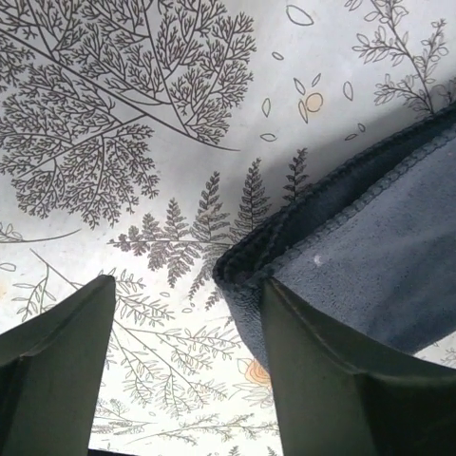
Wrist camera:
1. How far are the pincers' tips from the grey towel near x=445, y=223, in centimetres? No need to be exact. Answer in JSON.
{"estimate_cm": 13}
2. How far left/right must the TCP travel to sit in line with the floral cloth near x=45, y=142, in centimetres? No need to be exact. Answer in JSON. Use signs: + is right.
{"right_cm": -5}
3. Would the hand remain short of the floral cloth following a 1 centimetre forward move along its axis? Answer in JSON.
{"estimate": true}
